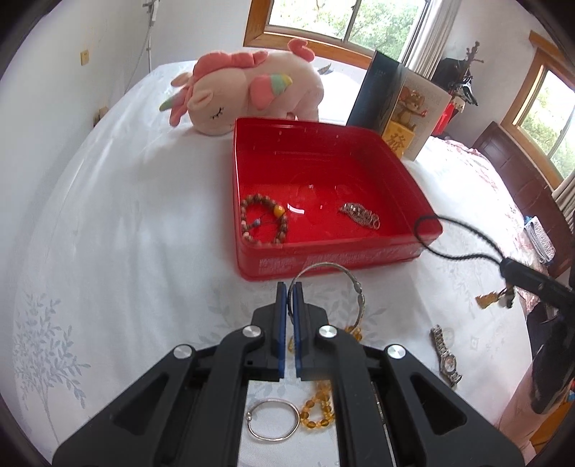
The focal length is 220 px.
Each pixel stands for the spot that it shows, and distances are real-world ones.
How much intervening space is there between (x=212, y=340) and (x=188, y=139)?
336 mm

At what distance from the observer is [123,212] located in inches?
9.43

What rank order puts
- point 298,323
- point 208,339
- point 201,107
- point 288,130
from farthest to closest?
point 288,130
point 201,107
point 208,339
point 298,323

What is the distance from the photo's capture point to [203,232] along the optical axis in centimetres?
24.7

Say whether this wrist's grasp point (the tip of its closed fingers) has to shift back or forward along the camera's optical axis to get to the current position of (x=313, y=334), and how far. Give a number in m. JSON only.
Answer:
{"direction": "back", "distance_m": 0.049}

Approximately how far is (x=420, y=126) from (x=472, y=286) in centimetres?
35.1

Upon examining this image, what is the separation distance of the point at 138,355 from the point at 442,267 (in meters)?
0.416

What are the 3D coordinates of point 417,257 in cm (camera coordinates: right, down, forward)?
(18.2, 2.9, 27.5)

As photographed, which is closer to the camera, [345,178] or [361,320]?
[361,320]

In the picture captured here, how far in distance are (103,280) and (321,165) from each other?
1.203ft

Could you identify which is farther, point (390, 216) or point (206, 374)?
point (390, 216)

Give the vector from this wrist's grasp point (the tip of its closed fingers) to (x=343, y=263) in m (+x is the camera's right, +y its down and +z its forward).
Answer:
(0.058, -0.006, 0.100)

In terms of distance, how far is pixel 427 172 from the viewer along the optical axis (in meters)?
0.450

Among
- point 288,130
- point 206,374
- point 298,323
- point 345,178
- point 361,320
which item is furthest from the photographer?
point 345,178

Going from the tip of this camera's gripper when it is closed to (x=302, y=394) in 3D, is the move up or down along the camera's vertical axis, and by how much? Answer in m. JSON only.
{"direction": "down", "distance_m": 0.113}

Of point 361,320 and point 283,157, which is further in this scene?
point 283,157

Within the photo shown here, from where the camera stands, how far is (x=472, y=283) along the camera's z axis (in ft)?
0.921

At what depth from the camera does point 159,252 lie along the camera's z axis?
22.2 centimetres

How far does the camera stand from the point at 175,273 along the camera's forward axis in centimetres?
21.3

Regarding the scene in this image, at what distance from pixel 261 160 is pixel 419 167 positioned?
1.257 feet

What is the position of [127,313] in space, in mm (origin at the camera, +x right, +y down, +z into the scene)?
(-169, 81, 175)

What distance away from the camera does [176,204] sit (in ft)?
0.861

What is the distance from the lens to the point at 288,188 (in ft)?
1.030

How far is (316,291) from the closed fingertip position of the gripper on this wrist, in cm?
11.0

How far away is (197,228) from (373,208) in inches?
10.06

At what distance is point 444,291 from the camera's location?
0.859 feet

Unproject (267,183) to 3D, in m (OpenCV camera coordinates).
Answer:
(-0.031, -0.077, 0.312)
